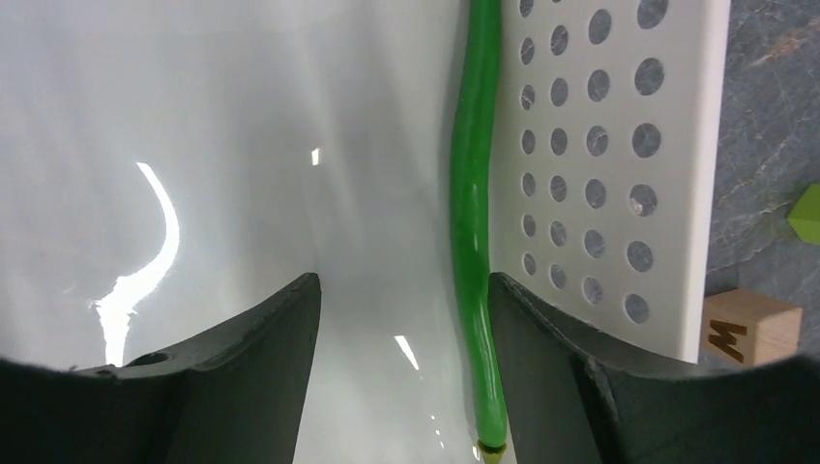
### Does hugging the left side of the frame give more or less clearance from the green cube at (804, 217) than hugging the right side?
more

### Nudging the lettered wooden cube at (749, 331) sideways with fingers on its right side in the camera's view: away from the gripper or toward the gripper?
toward the gripper

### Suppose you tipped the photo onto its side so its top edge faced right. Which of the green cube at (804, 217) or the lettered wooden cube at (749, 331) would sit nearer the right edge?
the green cube

